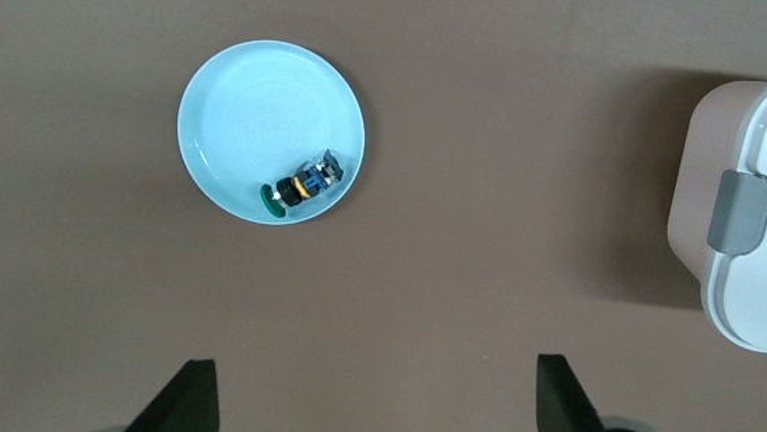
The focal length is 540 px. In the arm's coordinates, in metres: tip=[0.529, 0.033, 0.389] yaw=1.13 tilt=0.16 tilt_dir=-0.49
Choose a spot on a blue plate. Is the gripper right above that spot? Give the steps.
Blue plate: at (266, 104)
Where the gripper would land: (407, 129)
Error right in the image: about -0.140 m
Error up in the image: about 0.029 m
Image right, in the arm's axes = (cos(yaw), sin(yaw)) = (cos(1.13), sin(1.13)) = (0.427, 0.904)
Image up, in the arm's axes = (-sin(yaw), cos(yaw)) = (-0.904, 0.427)
Move = error right * image right + error up * image up = -0.140 * (0.427, 0.904) + 0.029 * (-0.904, 0.427) = (-0.086, -0.114) m
Target = tip + move = (0.529, 0.033) + (-0.086, -0.114) = (0.443, -0.081) m
Distance to move = sqrt((-0.086)^2 + (-0.114)^2) = 0.143 m
Lined up (within 0.02 m)? 0.143 >= 0.02, so no
